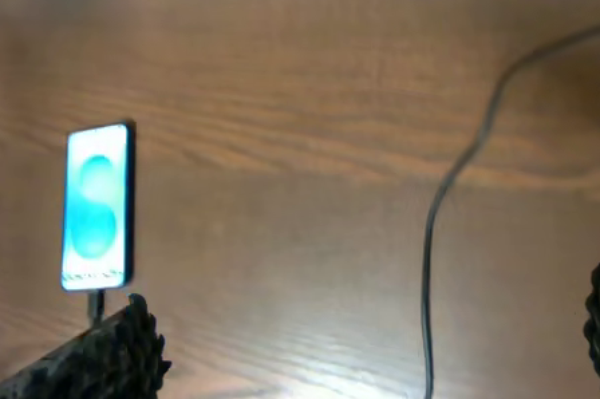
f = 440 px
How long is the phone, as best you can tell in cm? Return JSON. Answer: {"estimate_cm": 15.5}
